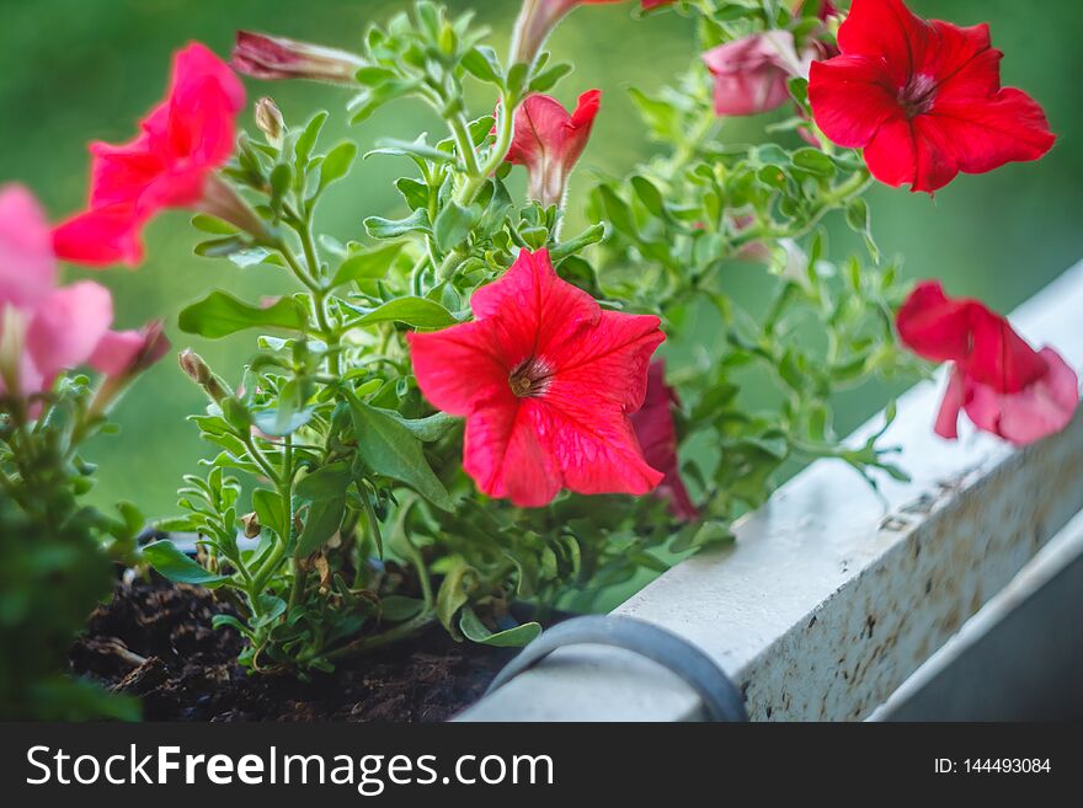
The longest visible dimension of the green leaf @ column 238, row 316 is thirty-one millimetres.
Measured across, the petunia bud @ column 292, row 59 comes to ten millimetres.
The breadth of the red petunia flower @ column 542, row 388 is about sixty-six millimetres.
The real width of the green stem @ column 492, row 155 is roughly four millimetres.
From the lens, the green leaf @ column 238, row 316 is about four hundred forty-three millimetres away.
The segment joining the green leaf @ column 238, row 316 and the green stem @ column 492, row 155 has a length of seventy-nine millimetres.
Along the camera's viewing axis, the green stem @ column 492, row 155 is four hundred fifty-eight millimetres out.
